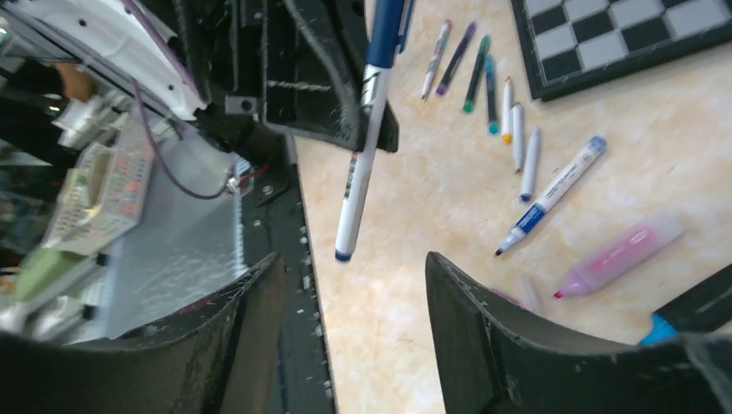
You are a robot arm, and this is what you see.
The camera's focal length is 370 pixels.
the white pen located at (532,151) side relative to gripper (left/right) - Right
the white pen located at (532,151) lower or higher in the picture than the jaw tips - Higher
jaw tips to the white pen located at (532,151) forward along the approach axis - 20.0 centimeters
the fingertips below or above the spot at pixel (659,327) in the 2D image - Above
